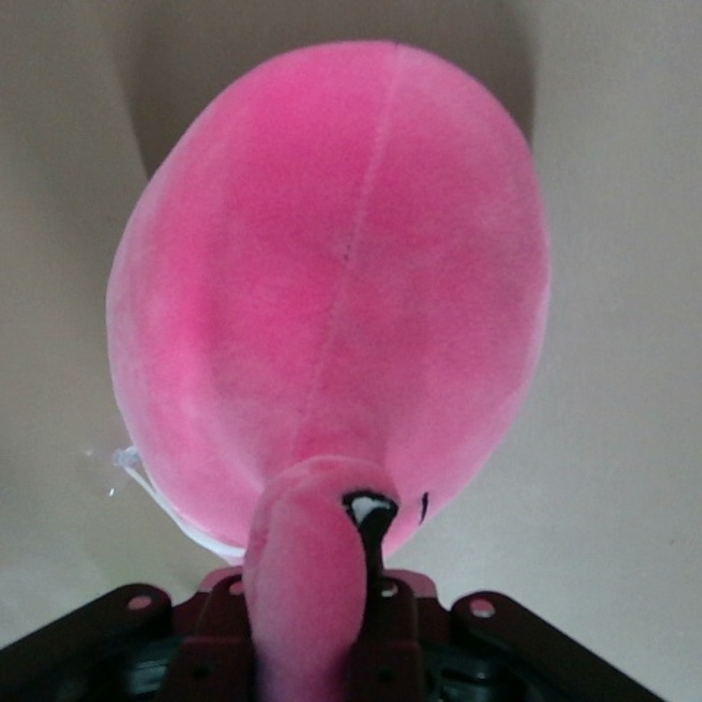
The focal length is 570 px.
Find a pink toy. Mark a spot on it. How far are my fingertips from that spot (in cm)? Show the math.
Where the fingertips would meet: at (327, 571), depth: about 16.4 cm
Pink toy: at (326, 288), depth: about 12.1 cm
Ahead = object depth - fingertip depth = 12.1 - 16.4 = -4.3 cm
Right of the fingertips: about 0.3 cm
Down from the fingertips: about -7.7 cm
Distance = sqrt(ahead^2 + right^2 + down^2) = sqrt((-4.3)^2 + 0.3^2 + (-7.7)^2) = 8.8 cm
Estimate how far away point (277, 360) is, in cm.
12.0
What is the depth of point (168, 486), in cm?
14.1
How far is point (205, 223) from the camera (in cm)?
12.8
